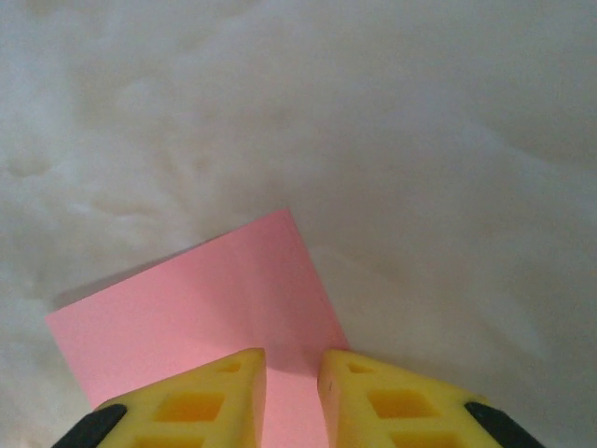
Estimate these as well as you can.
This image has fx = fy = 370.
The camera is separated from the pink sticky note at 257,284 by 9.4 cm.
